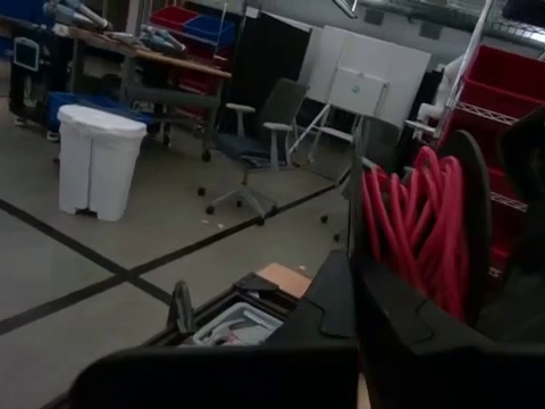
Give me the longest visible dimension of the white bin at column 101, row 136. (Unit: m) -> 0.613 m
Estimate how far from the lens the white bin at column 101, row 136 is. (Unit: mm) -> 2045 mm
